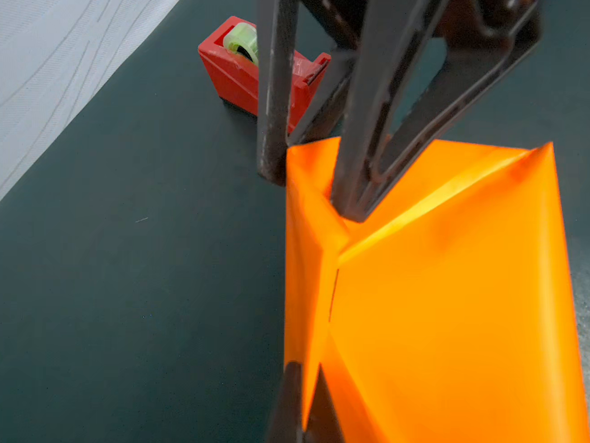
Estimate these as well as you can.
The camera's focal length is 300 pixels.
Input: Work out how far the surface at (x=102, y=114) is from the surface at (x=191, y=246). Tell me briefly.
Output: ~254 mm
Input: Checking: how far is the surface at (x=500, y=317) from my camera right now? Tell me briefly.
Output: Approximately 100 mm.
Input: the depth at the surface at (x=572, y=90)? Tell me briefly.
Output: About 274 mm from the camera.
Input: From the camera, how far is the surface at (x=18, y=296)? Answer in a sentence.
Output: The camera is 308 mm from the surface at (x=18, y=296).
